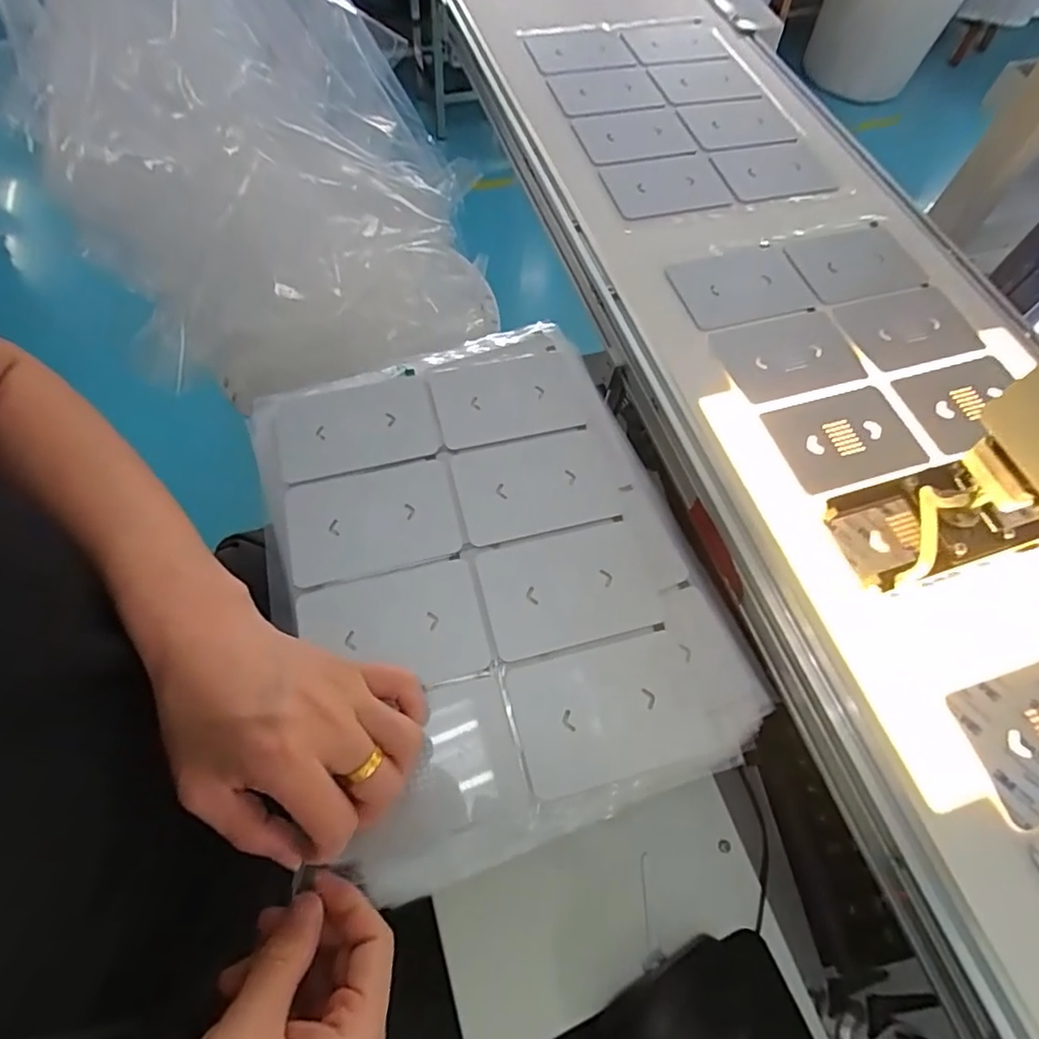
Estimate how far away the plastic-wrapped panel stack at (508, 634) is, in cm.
41.3
